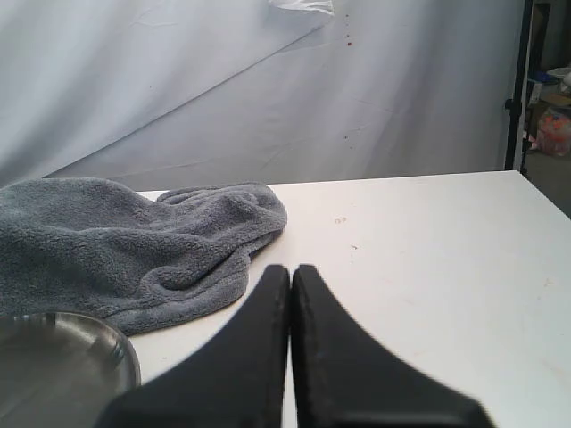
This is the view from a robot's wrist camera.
Q: Give me the range from the camera to the towel seen at x=125, y=245. (in cm) Return JSON.
A: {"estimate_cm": 46.2}
Q: Please compare the point at x=251, y=363 and the point at x=151, y=54 and say which is nearer to the camera. Return JSON.
A: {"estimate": "point at x=251, y=363"}
Q: Could you estimate how far the point at x=69, y=109 is from the camera? (in cm) Return JSON.
A: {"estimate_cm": 119.1}
